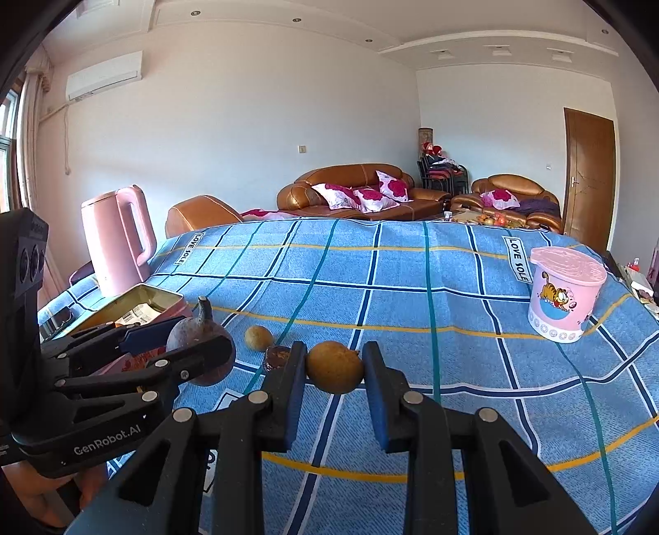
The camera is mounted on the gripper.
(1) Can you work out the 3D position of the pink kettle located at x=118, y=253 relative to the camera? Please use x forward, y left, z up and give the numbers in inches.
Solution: 14.9, 17.3, 2.4
